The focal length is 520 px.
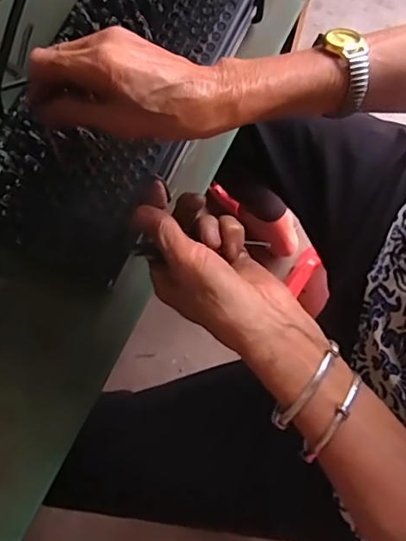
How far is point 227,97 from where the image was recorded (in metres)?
0.323

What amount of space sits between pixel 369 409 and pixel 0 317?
1.009 ft

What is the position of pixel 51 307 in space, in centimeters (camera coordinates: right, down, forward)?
(-13.2, 2.9, 45.4)

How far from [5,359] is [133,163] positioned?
0.656ft

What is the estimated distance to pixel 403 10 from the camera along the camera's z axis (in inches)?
46.54

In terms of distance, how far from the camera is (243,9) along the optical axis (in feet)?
1.473

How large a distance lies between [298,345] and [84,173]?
217mm

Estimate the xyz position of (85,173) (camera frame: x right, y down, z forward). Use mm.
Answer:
(-96, -81, 414)

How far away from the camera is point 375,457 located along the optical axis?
31.4 cm

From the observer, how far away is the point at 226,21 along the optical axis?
0.439 meters

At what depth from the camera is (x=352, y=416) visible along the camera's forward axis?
31.9 cm

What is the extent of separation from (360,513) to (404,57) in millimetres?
289

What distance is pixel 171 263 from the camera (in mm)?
347

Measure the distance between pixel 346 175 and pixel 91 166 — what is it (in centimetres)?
27.0

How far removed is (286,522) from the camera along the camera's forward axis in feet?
1.742

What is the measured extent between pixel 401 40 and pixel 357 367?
0.267 m

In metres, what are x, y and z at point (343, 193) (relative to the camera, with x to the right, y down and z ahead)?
(0.145, -0.083, 0.537)

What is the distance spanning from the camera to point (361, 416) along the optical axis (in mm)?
321
